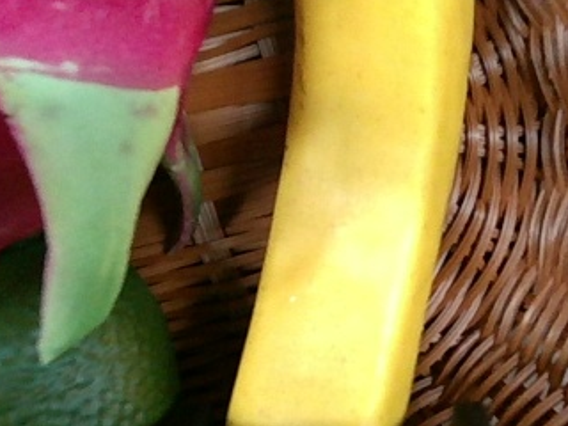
* **sensor-to-banana at (350, 217) distance (millimetres):** 129
* **viewer distance to the spot at (270, 414) (millimetres):** 129
* **measured depth of the spot at (84, 339) (millimetres):** 131
* **the spot at (400, 325) vs the spot at (206, 139) nearer:** spot at (400, 325)
